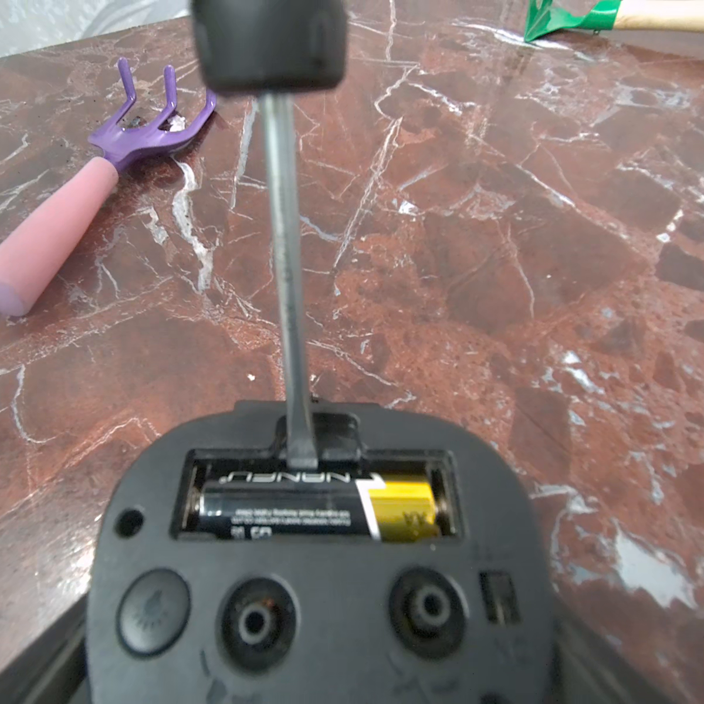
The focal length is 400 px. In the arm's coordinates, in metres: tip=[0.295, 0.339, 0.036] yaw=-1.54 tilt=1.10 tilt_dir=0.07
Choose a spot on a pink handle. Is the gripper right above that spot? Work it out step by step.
Pink handle: at (57, 225)
Going straight down, the gripper lands at: (317, 580)
Error right in the picture ≈ -0.135 m
Error up in the picture ≈ 0.154 m
Picture right, in the arm's axes = (cos(yaw), sin(yaw)) = (cos(-1.54), sin(-1.54)) = (0.031, -1.000)
Picture up, in the arm's axes = (-sin(yaw), cos(yaw)) = (1.000, 0.031)
Move = error right * picture right + error up * picture up = -0.135 * (0.031, -1.000) + 0.154 * (1.000, 0.031) = (0.150, 0.140) m
New position = tip + move = (0.295, 0.339) + (0.150, 0.140) = (0.445, 0.479) m
Distance to move = sqrt(0.150^2 + 0.140^2) = 0.205 m
Lined up (within 0.02 m)? 0.205 >= 0.02, so no
